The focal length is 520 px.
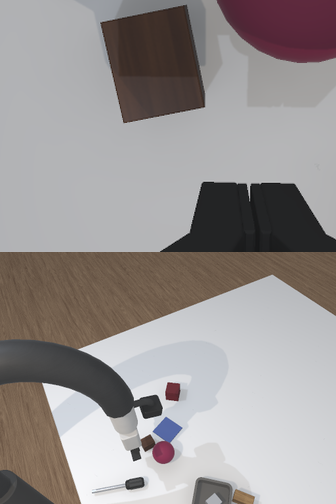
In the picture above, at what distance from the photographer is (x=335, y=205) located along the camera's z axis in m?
0.195

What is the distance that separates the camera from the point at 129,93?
6.45 inches

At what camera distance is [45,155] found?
198 mm

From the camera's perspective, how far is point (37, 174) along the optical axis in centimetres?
20.0
